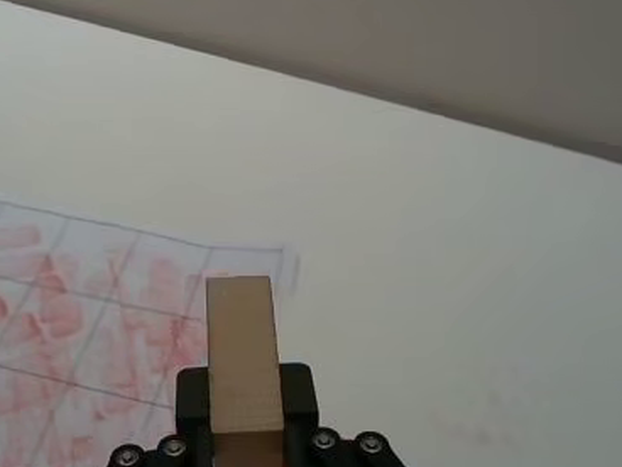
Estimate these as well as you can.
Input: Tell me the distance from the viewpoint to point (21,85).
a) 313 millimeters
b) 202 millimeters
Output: a
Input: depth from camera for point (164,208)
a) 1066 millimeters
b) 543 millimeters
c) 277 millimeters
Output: c
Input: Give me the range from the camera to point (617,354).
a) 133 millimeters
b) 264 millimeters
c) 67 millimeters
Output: b
